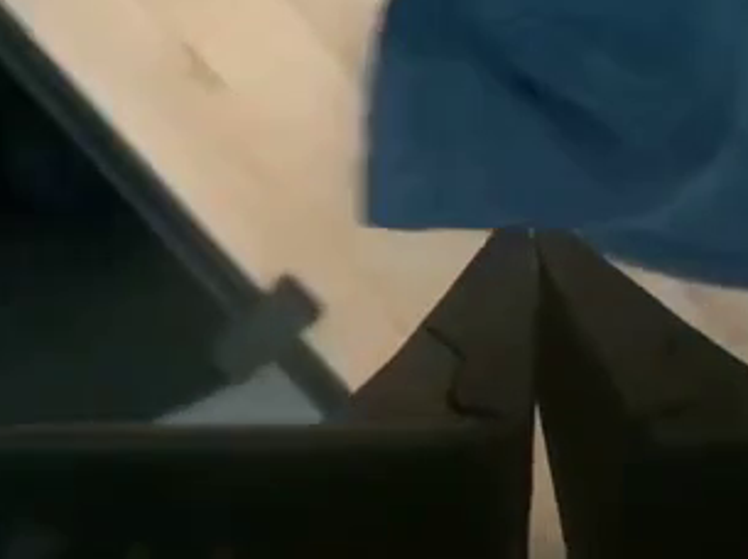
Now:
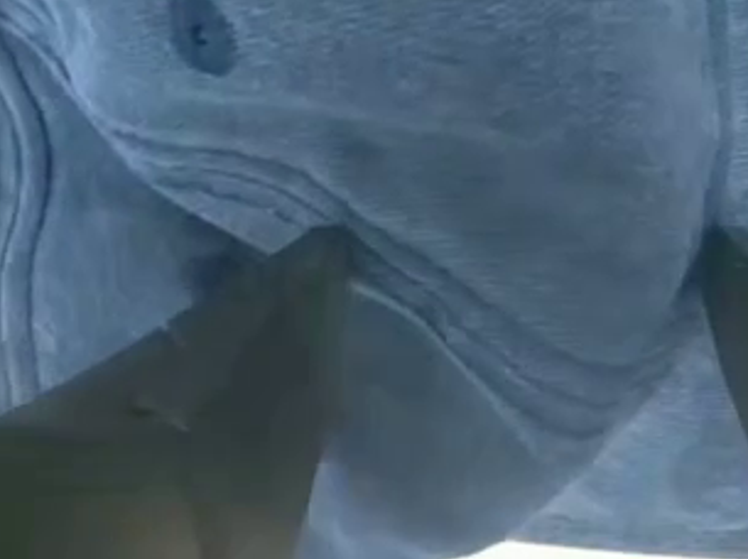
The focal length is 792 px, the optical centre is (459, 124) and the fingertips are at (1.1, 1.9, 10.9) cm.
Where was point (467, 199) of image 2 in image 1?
[635, 52]
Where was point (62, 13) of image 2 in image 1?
out of view
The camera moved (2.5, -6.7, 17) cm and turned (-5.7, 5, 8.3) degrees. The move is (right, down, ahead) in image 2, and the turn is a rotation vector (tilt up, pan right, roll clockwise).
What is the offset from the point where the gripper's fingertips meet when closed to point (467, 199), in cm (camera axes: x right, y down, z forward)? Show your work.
Same point in image 1: (635, 52)
Lens distortion: small
Corrected for the turn = (635, 52) rotated by (5.7, -5, -8.3) degrees = (548, -46)
Parallax in y = -46 - 199 = -245 px
Pixels from centre = -46 - 124 = -170 px
Depth = (focal length * move down - pixels from centre * move ahead) / parallax = (792 * (-6.7) - (-170) * 17) / (-245) = (-5306.4 - (-2890)) / (-245) = -2416.4 / (-245) = 9.9 cm
Right of the camera = (x - centre x) * depth / focal length = (467 - 459) * 9.9 / 792 = 0.1 cm
Down from the camera = (y - centre y) * depth / focal length = (199 - 124) * 9.9 / 792 = 0.9 cm
Offset = (right, down, depth) - fingertips = (0.1, 0.9, 9.9) - (1.1, 1.9, 10.9) = (-1.0, -1.0, -1.0) cm
Would the fingertips close on that exact spot? maybe
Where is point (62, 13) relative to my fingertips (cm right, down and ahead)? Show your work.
Same point in image 1: out of view, so can't triangulate
Estimated depth ≈ 10.3 cm
Right of the camera = (x - centre x) * depth / focal length = (62 - 459) * 10.3 / 792 = -5.2 cm
Down from the camera = (y - centre y) * depth / focal length = (13 - 124) * 10.3 / 792 = -1.4 cm
Offset = (right, down, depth) - fingertips = (-5.2, -1.4, 10.3) - (1.1, 1.9, 10.9) = (-6.3, -3.3, -0.6) cm
Would the fingertips close on that exact spot? no
